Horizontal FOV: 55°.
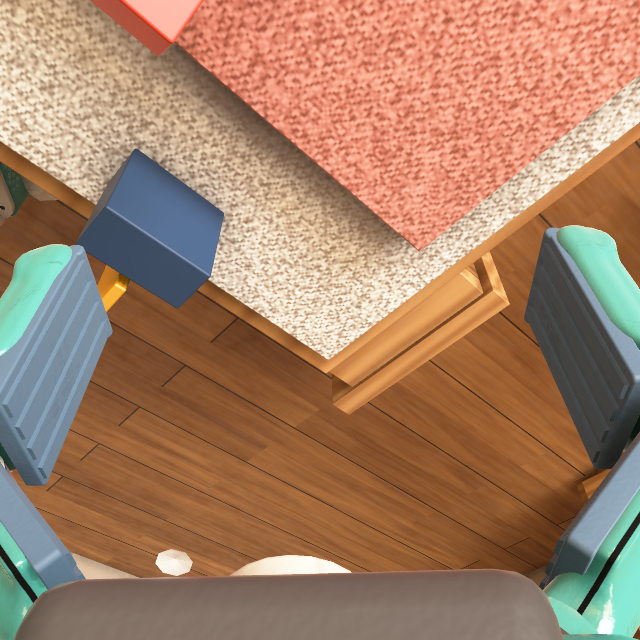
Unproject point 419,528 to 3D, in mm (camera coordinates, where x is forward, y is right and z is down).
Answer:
(2289, 374, 784)

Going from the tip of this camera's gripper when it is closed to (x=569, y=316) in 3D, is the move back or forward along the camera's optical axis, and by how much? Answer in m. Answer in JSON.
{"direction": "back", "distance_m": 0.020}

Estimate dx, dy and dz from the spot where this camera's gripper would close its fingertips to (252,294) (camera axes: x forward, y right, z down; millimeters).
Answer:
(452, -64, -16)

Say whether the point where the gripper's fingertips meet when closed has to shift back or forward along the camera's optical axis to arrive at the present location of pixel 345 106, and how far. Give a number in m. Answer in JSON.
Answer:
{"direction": "forward", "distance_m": 0.298}

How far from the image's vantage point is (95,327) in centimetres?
13.3

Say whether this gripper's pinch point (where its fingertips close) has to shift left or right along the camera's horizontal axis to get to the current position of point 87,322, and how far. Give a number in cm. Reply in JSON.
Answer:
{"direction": "left", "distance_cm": 4.8}

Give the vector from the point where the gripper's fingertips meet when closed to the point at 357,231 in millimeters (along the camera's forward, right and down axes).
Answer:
(406, 35, -70)

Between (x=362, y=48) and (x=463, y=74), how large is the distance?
2.86 inches

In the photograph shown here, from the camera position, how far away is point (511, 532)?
2.311 meters

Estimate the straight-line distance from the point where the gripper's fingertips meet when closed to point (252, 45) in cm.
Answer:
32.5

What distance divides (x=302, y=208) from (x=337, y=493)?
1759 millimetres

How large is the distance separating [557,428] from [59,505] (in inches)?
68.04

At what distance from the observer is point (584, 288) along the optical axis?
11.1 centimetres

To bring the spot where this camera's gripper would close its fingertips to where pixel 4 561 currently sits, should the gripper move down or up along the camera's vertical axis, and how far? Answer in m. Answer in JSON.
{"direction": "down", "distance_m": 0.039}

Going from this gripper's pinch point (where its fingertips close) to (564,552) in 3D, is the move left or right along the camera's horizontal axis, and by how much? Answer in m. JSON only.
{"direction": "right", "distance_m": 0.032}

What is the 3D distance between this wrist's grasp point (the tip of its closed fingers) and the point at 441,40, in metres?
0.333

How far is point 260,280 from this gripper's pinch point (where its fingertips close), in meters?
0.446

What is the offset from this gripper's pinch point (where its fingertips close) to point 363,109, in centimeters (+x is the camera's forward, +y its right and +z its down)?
(30.0, 3.2, -14.2)

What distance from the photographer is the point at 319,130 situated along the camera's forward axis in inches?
17.55

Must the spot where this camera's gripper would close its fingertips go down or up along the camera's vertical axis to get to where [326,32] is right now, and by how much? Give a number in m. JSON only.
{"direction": "up", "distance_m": 0.181}
